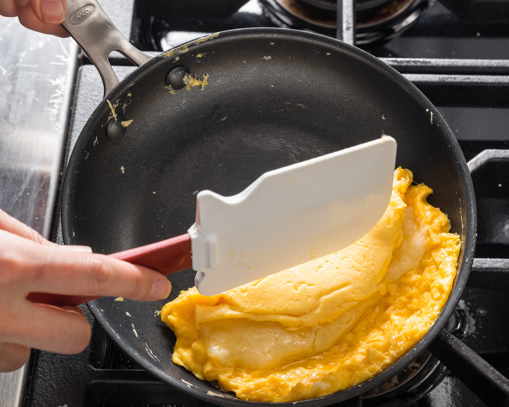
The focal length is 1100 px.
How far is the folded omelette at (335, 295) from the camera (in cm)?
54.8
